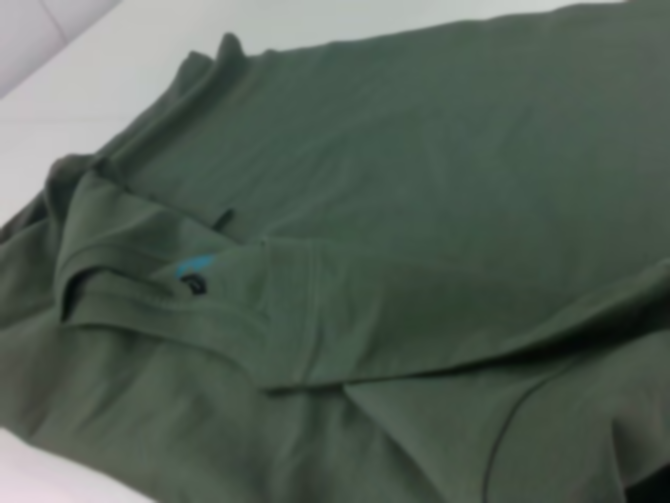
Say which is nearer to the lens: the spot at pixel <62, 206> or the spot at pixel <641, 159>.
spot at pixel <641, 159>

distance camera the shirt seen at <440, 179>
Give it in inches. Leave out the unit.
15.1

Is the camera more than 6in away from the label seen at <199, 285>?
yes

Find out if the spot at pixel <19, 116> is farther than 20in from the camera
yes

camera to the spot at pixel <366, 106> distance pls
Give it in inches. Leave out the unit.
18.9

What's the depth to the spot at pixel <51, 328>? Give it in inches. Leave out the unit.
16.1

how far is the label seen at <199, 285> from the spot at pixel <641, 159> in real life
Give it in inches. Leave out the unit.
10.3

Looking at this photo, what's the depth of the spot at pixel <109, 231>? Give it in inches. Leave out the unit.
18.2

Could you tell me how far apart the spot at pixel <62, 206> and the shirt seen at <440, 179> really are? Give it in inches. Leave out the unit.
12.1

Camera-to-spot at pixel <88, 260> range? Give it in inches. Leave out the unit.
17.3

